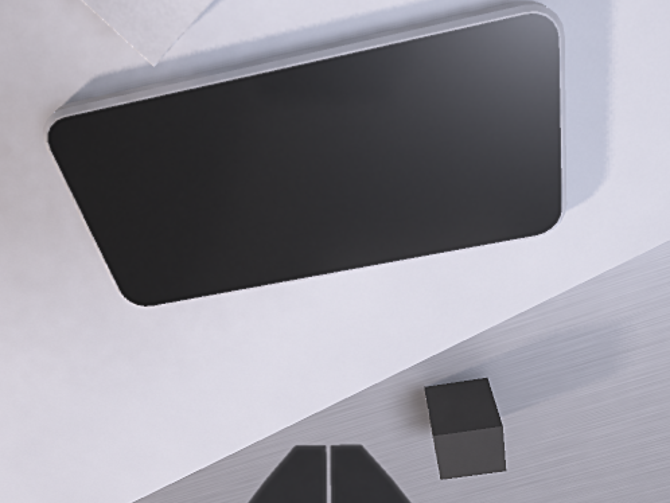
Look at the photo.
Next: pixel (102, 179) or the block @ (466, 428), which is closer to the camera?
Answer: Pixel (102, 179)
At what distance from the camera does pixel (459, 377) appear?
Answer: 24.6 centimetres
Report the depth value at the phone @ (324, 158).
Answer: 18.5 centimetres
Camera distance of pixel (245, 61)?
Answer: 17.8 centimetres
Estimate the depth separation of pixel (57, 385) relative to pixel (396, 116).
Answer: 6.5 centimetres
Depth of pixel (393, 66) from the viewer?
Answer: 17.1 centimetres
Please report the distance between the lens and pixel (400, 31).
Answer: 17.0 centimetres
